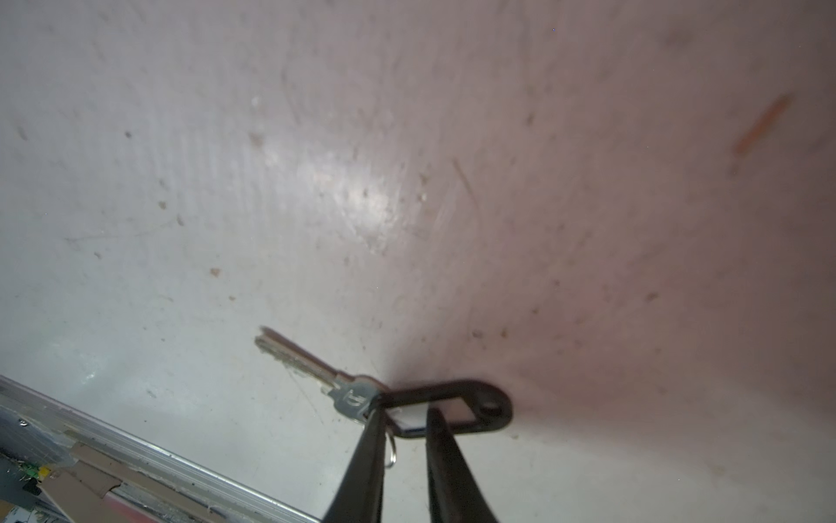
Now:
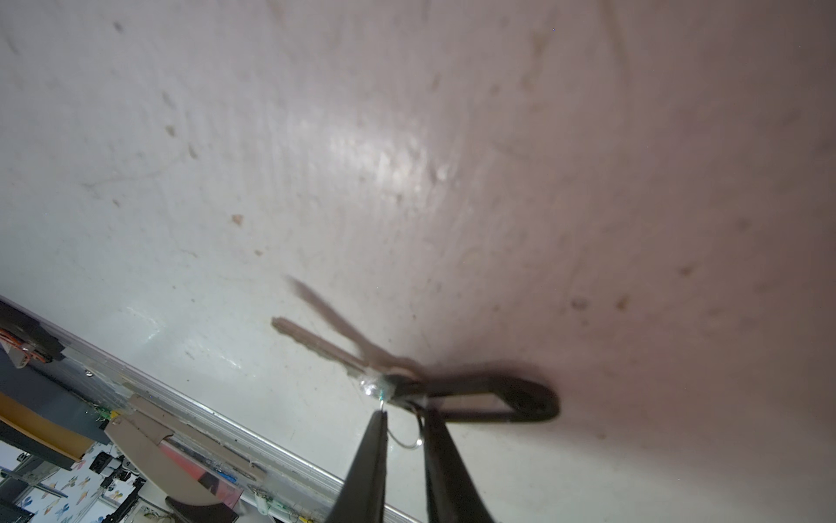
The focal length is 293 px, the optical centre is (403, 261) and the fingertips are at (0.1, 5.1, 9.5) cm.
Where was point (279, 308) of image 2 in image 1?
[248, 344]
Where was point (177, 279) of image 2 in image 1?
[150, 321]
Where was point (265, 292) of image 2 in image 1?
[235, 331]
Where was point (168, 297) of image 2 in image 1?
[137, 337]
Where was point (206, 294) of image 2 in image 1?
[177, 334]
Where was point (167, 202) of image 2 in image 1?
[150, 256]
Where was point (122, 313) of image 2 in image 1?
[79, 354]
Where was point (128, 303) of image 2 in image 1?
[90, 344]
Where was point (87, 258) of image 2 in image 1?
[52, 302]
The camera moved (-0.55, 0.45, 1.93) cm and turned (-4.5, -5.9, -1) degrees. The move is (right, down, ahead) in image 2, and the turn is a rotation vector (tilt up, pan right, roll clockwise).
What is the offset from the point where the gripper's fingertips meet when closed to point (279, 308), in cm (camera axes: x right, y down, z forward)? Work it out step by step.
Match in image 1: (248, 344)
Lens distortion: small
Without the rotation = (248, 344) rotated by (4.5, 5.9, 1) degrees = (286, 314)
Shift in x = 286 - 279 = 7 px, too small to triangulate
Depth ~ 9.2 cm
Right of the camera = (x - centre x) * depth / focal length = (279 - 403) * 9.2 / 293 = -3.9 cm
Down from the camera = (y - centre y) * depth / focal length = (308 - 261) * 9.2 / 293 = 1.5 cm
Offset = (right, down, depth) - fingertips = (-3.9, 1.5, 9.2) - (0.1, 5.1, 9.5) = (-4.0, -3.6, -0.3) cm
Between the fingers? no
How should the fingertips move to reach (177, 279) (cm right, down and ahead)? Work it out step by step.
Match in image 1: (150, 321)
Lens distortion: small
Without the rotation = (150, 321) rotated by (4.5, 5.9, 1) degrees = (200, 290)
Shift in x = 200 - 177 = 23 px
Pixels from centre = 200 - 403 = -203 px
Depth = (focal length * move right - pixels from centre * move ahead) / shift = (293 * (-0.55) - (-203) * 1.93) / 23 = (-161.15 - (-391.79)) / 23 = 230.64 / 23 = 10.0 cm
Right of the camera = (x - centre x) * depth / focal length = (177 - 403) * 10.0 / 293 = -7.7 cm
Down from the camera = (y - centre y) * depth / focal length = (279 - 261) * 10.0 / 293 = 0.6 cm
Offset = (right, down, depth) - fingertips = (-7.7, 0.6, 10.0) - (0.1, 5.1, 9.5) = (-7.8, -4.5, 0.5) cm
Between the fingers? no
